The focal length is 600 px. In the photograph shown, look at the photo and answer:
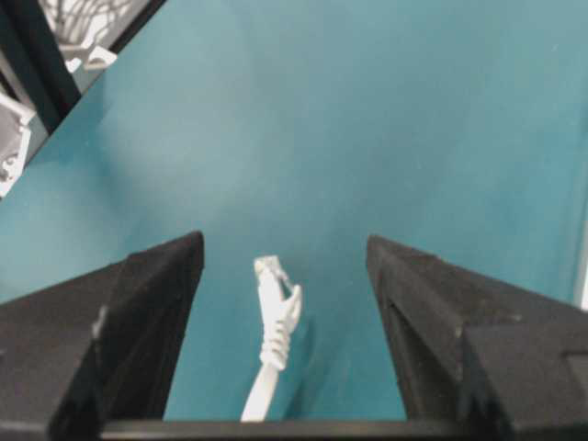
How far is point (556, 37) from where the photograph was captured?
25.8cm

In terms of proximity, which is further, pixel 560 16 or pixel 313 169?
pixel 560 16

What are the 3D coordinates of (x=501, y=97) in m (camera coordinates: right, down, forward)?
(0.086, -0.054, 0.244)

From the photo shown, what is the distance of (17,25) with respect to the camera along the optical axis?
182mm

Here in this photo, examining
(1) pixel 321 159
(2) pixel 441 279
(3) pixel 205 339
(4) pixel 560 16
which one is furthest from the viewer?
(4) pixel 560 16

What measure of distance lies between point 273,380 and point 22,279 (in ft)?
0.302

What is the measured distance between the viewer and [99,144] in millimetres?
225

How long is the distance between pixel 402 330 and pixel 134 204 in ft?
0.410

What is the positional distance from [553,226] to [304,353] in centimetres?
10.4

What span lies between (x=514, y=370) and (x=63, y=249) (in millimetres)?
173

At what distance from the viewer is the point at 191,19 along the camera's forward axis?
252 mm

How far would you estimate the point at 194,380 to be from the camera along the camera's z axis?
194 mm

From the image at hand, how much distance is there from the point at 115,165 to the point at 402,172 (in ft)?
0.355

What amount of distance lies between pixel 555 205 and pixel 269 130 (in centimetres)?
11.2

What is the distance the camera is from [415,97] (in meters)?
0.241

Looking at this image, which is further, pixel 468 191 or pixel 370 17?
pixel 370 17

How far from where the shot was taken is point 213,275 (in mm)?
207

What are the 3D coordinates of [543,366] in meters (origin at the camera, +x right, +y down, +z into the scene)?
(0.030, 0.016, 0.072)

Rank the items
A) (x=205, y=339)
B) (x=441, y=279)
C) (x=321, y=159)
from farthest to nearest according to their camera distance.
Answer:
(x=321, y=159) → (x=205, y=339) → (x=441, y=279)

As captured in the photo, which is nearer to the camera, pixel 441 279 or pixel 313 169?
pixel 441 279

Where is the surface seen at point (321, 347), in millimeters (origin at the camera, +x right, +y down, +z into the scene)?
(10, 40, 199)

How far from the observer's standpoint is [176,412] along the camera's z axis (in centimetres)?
19.0

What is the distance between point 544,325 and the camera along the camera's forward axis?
0.081 metres
